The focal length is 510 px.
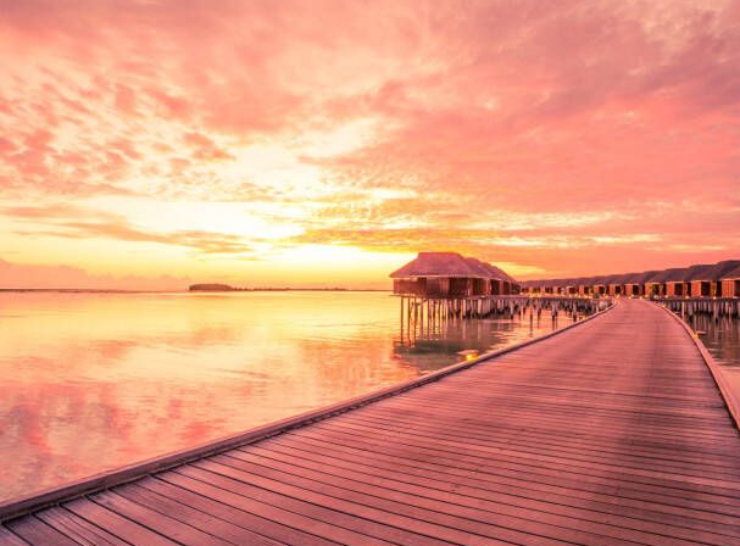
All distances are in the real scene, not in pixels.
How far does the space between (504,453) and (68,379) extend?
1924cm

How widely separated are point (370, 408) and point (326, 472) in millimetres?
2636

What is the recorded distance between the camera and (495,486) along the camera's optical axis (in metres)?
4.56

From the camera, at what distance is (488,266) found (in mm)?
60217

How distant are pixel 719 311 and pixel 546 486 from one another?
5912 cm

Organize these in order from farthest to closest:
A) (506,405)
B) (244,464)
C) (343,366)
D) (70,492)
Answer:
(343,366) → (506,405) → (244,464) → (70,492)

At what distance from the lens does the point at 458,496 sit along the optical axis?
14.2 feet

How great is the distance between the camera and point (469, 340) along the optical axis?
33348 millimetres

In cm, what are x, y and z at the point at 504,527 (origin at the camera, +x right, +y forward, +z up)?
(101, 376, -191)

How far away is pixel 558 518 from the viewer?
3901mm

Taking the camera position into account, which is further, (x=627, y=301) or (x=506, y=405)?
(x=627, y=301)

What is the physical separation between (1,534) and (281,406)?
458 inches

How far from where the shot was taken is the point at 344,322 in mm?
55521

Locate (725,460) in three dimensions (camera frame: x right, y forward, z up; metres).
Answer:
(3.73, 5.16, -1.97)

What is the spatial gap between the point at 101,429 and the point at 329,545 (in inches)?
456

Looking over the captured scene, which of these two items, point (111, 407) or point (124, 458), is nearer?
point (124, 458)

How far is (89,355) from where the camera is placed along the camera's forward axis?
87.7 ft

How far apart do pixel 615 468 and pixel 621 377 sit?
573cm

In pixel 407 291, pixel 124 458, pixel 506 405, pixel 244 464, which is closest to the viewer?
pixel 244 464

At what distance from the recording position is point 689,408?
737 cm

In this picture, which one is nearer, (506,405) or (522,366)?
(506,405)

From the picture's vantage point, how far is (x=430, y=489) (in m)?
4.51

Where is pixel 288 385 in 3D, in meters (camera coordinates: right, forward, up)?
(-2.87, 18.47, -4.09)
